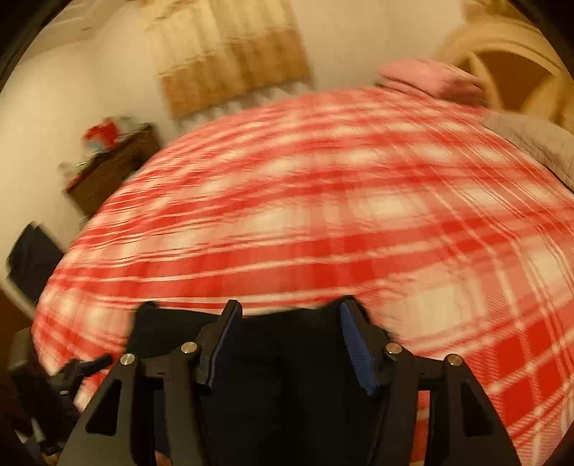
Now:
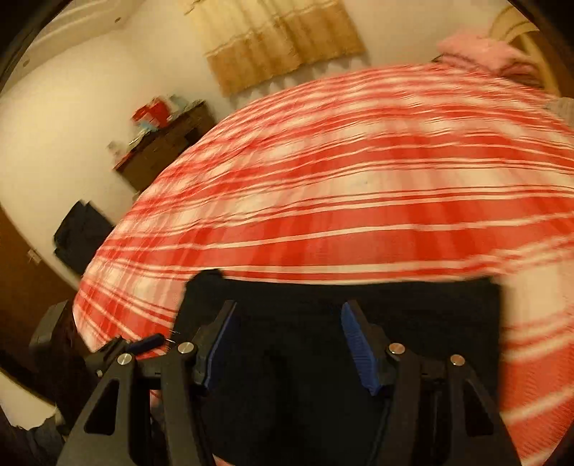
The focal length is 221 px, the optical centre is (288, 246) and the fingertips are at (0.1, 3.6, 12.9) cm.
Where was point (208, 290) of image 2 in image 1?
[157, 318]
